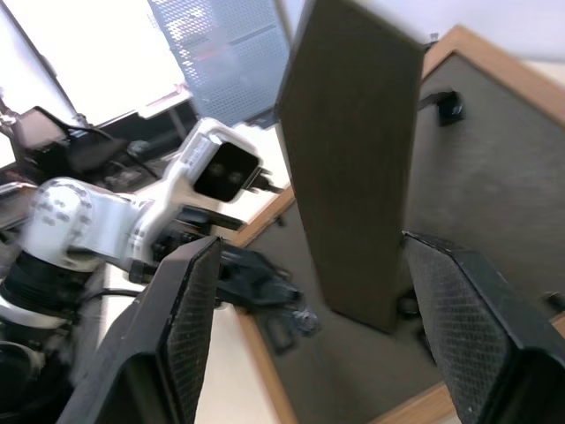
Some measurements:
### For the spot at (458, 339) and the spot at (345, 363), which is farther from the camera?
A) the spot at (458, 339)
B) the spot at (345, 363)
B) the spot at (345, 363)

### For the spot at (463, 361) and the spot at (247, 291), which is farther from the camera?
A) the spot at (463, 361)
B) the spot at (247, 291)
B) the spot at (247, 291)

### For the spot at (72, 321) and the spot at (92, 223), which is farther from the camera?
A) the spot at (92, 223)
B) the spot at (72, 321)
B) the spot at (72, 321)

### Please estimate how far the spot at (72, 321) lies from the spot at (247, 291).
A) 21.8 cm
B) 80.4 cm
C) 41.9 cm
D) 11.4 cm
A) 21.8 cm

### Check whether the distance from the camera to the spot at (59, 266) exceeds 11 cm.
A) Yes
B) No
A) Yes

### Calculate the distance from the spot at (463, 361) to the spot at (458, 339).
0.4 cm

